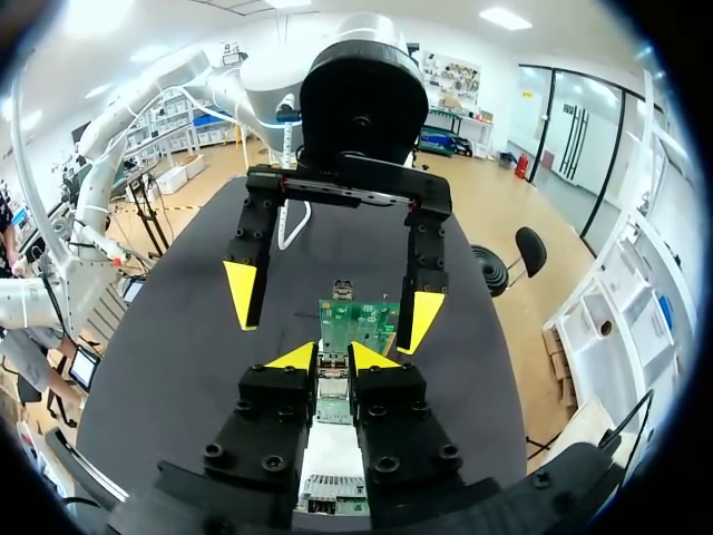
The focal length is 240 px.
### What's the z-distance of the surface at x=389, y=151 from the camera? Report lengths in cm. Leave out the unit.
13.0

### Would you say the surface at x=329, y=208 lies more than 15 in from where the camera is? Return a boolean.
true

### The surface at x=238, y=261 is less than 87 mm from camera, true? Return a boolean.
false

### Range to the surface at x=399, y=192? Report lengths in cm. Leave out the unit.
14.1

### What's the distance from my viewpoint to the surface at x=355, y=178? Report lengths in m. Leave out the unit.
0.140

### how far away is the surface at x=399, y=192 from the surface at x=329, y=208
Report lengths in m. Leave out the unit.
0.421

